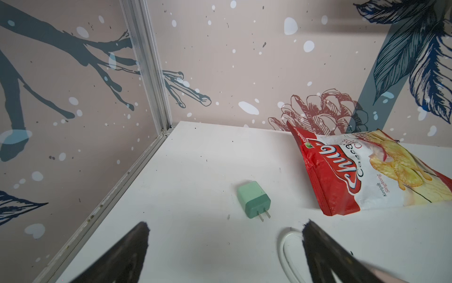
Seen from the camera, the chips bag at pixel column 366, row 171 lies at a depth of 285 mm.
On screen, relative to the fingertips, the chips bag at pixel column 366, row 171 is higher.
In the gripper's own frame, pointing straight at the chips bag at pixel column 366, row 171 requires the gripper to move down.
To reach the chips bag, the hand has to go right.
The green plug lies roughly 175 mm from the fingertips.
